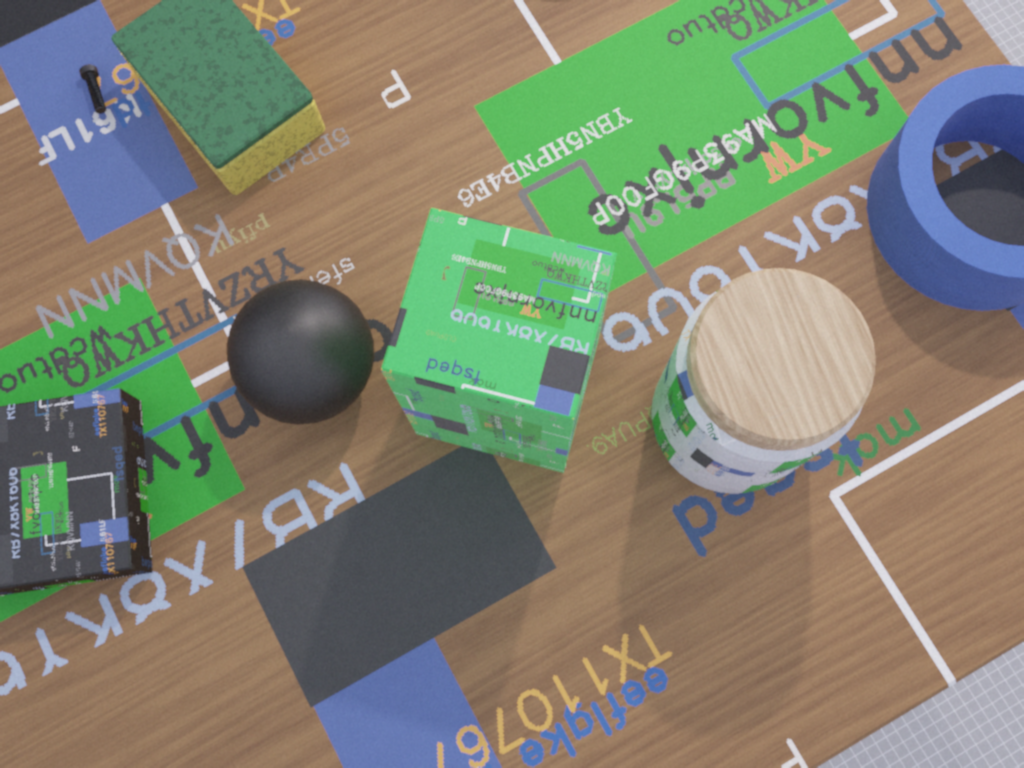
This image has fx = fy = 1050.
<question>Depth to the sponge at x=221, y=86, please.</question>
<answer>0.513 metres.</answer>
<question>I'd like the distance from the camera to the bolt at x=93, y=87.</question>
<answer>0.548 metres.</answer>
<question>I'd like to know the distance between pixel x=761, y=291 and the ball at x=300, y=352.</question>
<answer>0.194 metres.</answer>
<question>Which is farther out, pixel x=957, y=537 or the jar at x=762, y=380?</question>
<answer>Pixel x=957, y=537.</answer>
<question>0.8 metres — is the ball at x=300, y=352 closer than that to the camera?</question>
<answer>Yes.</answer>
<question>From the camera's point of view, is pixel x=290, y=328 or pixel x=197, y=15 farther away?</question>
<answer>Pixel x=197, y=15.</answer>
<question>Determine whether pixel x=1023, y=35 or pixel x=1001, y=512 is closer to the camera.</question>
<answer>Pixel x=1001, y=512.</answer>
